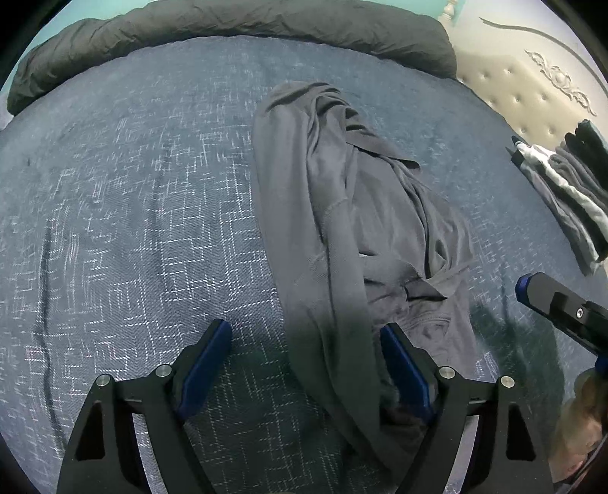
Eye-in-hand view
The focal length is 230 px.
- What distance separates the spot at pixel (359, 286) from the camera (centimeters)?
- 11.0 cm
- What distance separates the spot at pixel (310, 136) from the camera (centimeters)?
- 15.9 cm
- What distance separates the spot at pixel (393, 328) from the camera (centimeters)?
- 9.9 cm
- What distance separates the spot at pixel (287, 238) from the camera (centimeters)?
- 12.8 cm
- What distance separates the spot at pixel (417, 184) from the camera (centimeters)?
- 18.0 cm
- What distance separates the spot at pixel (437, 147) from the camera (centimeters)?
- 24.4 cm
